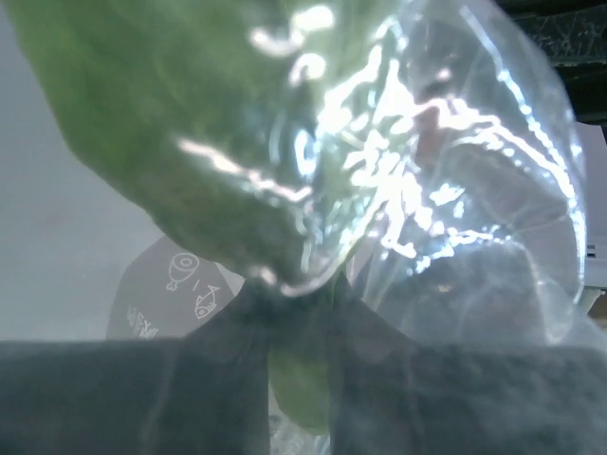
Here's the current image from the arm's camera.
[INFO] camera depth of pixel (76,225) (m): 0.209
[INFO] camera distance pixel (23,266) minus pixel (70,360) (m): 0.155
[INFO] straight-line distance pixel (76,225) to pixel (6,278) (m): 0.042
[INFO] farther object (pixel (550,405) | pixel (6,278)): pixel (6,278)
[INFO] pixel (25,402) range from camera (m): 0.031
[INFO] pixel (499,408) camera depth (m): 0.030
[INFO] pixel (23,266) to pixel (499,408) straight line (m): 0.226
